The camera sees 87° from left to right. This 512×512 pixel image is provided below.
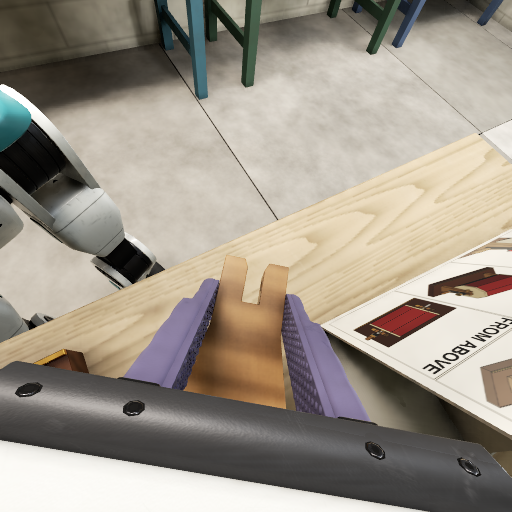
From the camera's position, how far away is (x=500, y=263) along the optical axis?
1.049ft

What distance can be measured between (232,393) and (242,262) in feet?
0.295

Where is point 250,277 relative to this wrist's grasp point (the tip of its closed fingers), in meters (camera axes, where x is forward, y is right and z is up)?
(0.135, -0.002, 0.007)

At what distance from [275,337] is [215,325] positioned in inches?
1.66

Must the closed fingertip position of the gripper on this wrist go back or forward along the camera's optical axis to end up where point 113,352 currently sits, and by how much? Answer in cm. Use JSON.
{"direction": "forward", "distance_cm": 8.3}

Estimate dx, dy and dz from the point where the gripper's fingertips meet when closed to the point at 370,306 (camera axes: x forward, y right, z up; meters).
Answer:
(0.118, 0.141, -0.026)

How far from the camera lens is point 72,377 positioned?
0.068 m

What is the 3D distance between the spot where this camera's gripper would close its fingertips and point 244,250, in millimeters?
156

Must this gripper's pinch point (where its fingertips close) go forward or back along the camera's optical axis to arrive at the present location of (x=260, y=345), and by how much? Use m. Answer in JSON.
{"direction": "back", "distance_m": 0.022}

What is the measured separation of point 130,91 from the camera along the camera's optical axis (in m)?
1.599

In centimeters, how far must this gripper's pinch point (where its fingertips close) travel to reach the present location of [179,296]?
14.5

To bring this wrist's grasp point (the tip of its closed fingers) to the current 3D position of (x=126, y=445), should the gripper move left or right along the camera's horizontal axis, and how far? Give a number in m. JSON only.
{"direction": "left", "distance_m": 0.021}

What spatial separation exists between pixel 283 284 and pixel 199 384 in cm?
8.9

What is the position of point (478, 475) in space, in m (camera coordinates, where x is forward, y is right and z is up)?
(0.065, 0.053, -0.052)

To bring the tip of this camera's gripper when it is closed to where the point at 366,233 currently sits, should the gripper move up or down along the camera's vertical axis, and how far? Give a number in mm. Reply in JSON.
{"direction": "up", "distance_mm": 67}

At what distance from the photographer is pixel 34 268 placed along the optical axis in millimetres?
1108

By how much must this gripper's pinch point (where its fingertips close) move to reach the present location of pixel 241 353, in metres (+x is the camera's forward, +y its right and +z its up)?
(-0.025, -0.005, -0.031)

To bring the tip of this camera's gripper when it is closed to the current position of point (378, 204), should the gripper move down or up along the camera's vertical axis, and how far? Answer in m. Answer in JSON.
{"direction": "up", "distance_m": 0.113}

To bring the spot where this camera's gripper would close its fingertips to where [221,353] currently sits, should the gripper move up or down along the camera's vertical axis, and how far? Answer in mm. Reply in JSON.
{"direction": "down", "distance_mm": 30}

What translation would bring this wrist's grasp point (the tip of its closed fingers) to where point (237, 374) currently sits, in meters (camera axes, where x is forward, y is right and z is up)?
(-0.031, -0.007, -0.042)
